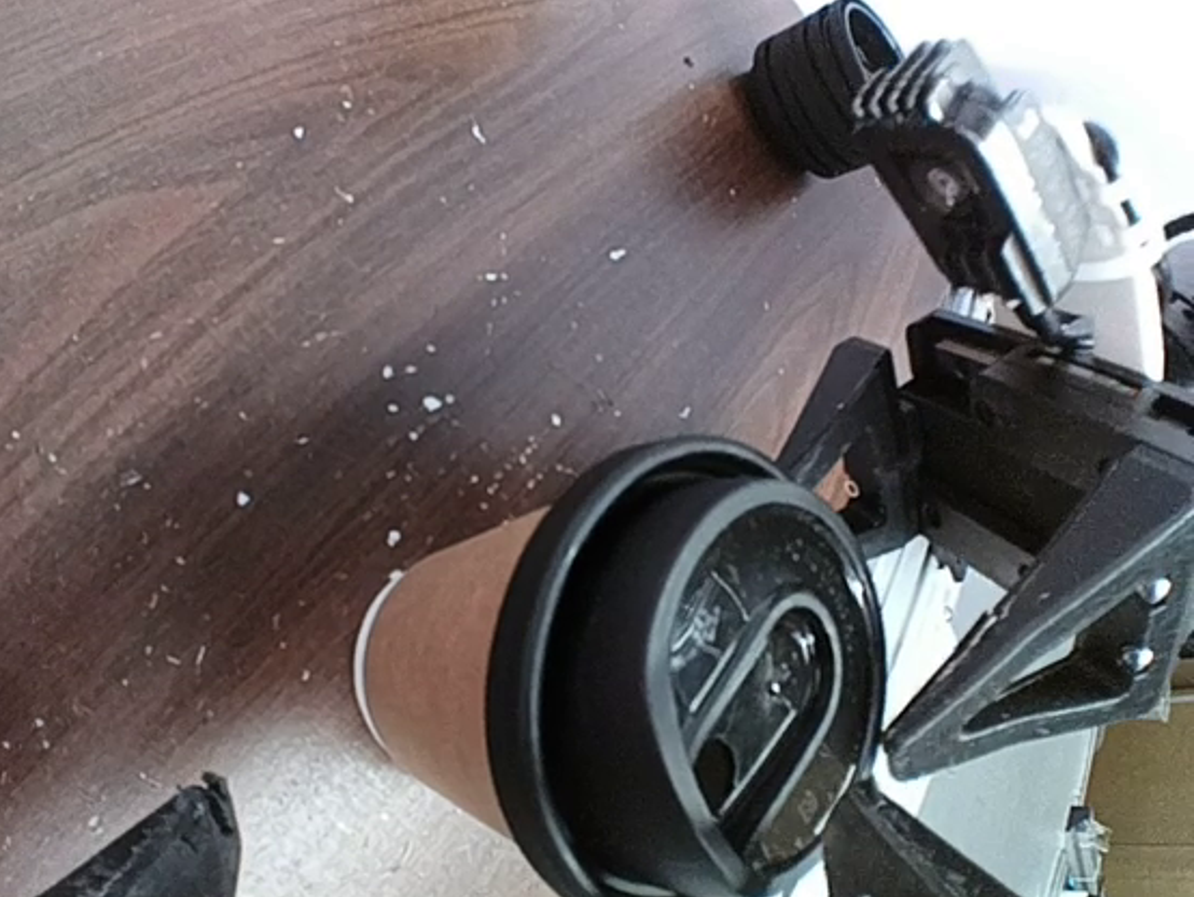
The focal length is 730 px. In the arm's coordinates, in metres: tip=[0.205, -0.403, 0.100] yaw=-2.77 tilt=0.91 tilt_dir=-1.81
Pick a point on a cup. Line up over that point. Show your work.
Cup: at (630, 675)
Going straight down, the gripper lands at: (527, 834)
Error right in the image ≈ 0.008 m
Error up in the image ≈ 0.023 m
Image right, in the arm's axes = (cos(yaw), sin(yaw)) = (cos(-2.77), sin(-2.77)) = (-0.932, -0.363)
Image up, in the arm's axes = (-sin(yaw), cos(yaw)) = (0.363, -0.932)
Move = error right · image right + error up · image up = 0.008 · (-0.932, -0.363) + 0.023 · (0.363, -0.932) = (0.001, -0.024) m
New position = tip + move = (0.205, -0.403) + (0.001, -0.024) = (0.206, -0.427) m
Distance to move = √(0.001² + (-0.024)²) = 0.024 m
Lined up already (within 0.02 m)? 0.024 ≥ 0.02, so no
